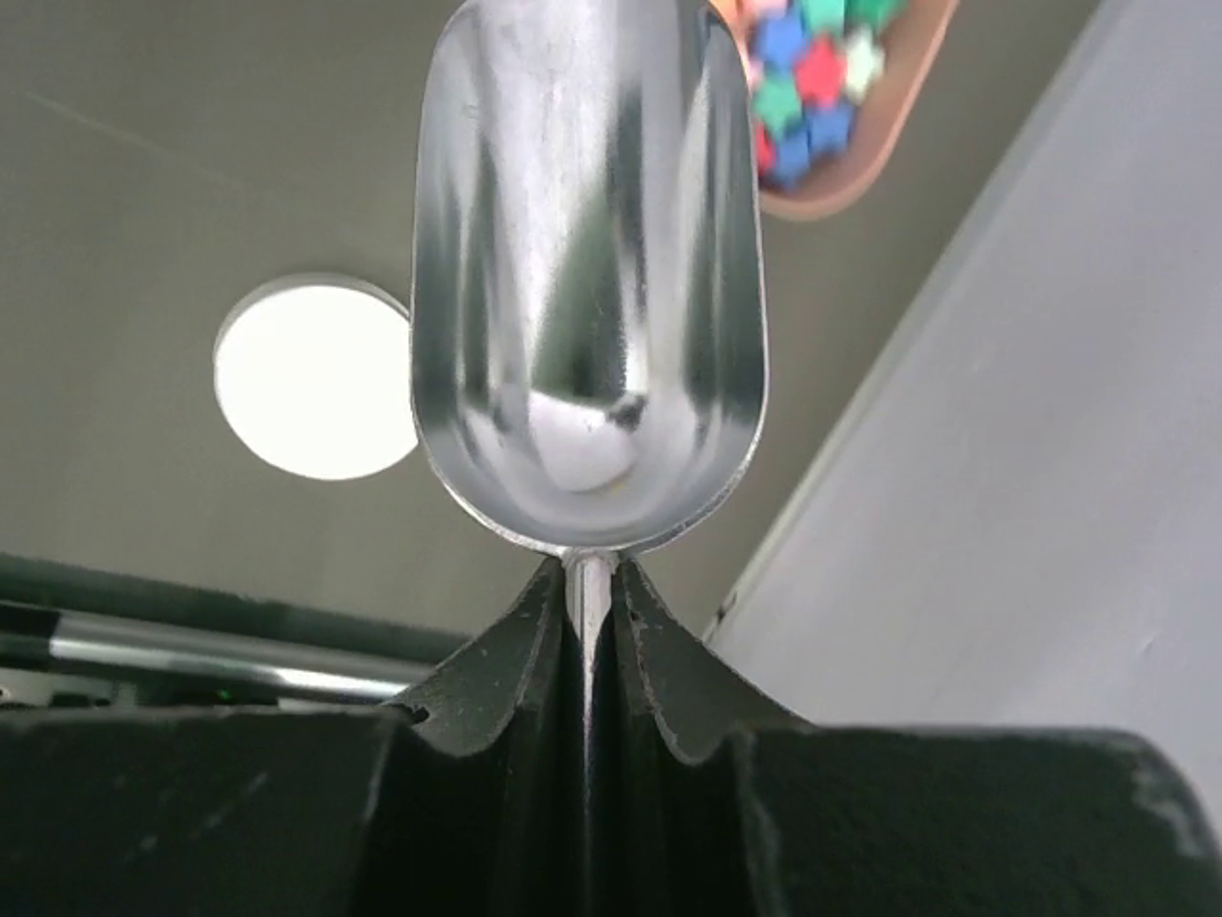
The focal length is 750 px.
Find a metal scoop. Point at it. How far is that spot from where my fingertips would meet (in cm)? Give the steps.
Where the fingertips would meet: pixel (592, 566), depth ≈ 14.9 cm
Metal scoop: pixel (592, 352), depth ≈ 11.5 cm
Ahead = object depth − fingertip depth = 11.5 − 14.9 = -3.4 cm
Right of the fingertips ≈ 0.1 cm
Down from the fingertips ≈ -3.7 cm
Distance = √(ahead² + right² + down²) = √((-3.4)² + 0.1² + (-3.7)²) = 5.0 cm
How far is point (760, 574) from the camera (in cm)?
47.0
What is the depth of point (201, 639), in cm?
36.3
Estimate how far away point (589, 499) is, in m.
0.114
